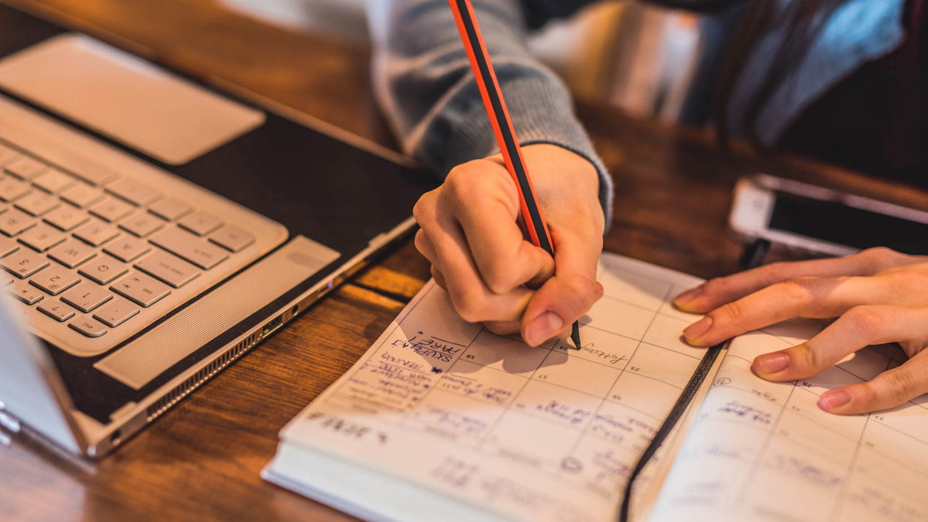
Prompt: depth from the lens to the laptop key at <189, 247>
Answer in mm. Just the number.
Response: 364

